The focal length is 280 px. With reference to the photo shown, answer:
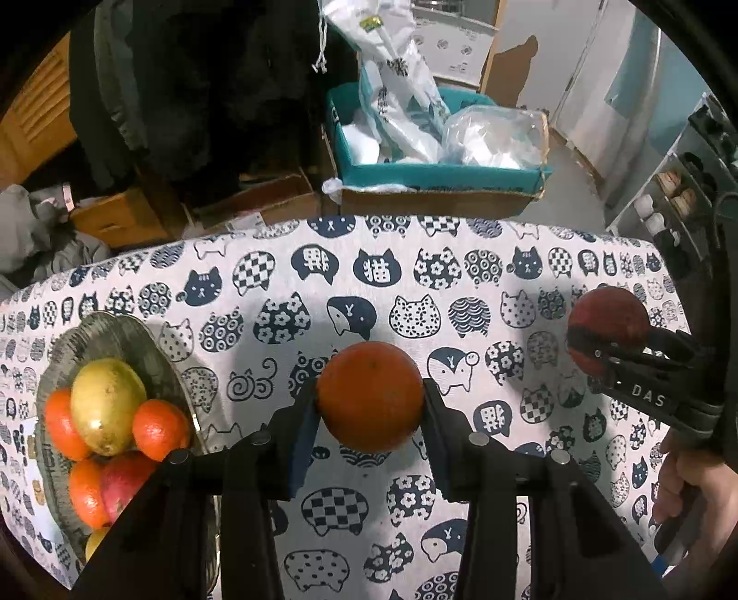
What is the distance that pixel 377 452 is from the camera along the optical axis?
0.104 meters

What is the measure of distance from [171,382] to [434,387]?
0.194 meters

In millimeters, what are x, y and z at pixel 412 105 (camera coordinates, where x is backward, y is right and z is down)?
(-329, 66, -301)

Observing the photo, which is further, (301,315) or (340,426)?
(301,315)

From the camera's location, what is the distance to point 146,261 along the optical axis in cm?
20.7

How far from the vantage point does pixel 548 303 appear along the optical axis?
0.787 feet

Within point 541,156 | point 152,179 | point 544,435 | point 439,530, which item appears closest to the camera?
point 439,530

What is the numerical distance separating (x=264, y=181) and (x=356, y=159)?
351 millimetres

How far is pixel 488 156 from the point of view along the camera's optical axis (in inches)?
14.39

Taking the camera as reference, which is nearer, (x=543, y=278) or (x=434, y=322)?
(x=434, y=322)

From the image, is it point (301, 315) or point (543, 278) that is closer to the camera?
point (301, 315)

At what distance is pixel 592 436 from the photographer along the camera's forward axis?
0.627 ft

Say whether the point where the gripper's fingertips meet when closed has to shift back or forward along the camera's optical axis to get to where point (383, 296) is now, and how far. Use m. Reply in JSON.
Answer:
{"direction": "forward", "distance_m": 0.087}

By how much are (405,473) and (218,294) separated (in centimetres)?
19.4

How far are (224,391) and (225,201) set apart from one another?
0.540m

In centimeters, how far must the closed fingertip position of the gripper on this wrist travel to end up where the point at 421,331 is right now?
9.3

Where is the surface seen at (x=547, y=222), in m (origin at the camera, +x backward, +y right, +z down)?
(-0.841, 0.655, -0.324)

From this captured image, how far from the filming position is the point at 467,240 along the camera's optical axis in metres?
0.237

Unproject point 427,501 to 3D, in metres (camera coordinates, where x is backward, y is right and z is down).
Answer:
(-0.160, 0.042, 0.130)

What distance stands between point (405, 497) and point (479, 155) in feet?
1.447

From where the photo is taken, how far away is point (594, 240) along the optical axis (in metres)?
0.262

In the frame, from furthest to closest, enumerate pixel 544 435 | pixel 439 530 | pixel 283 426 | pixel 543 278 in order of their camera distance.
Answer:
pixel 543 278
pixel 544 435
pixel 439 530
pixel 283 426

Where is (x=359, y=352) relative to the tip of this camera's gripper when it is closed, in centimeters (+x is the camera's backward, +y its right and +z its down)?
(2.0, -0.3, -1.9)

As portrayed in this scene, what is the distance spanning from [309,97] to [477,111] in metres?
0.262

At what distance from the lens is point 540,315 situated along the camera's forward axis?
9.23 inches

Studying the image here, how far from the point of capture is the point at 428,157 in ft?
1.196

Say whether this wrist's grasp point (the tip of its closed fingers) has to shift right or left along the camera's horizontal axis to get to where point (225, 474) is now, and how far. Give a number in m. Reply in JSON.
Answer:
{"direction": "left", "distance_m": 0.036}
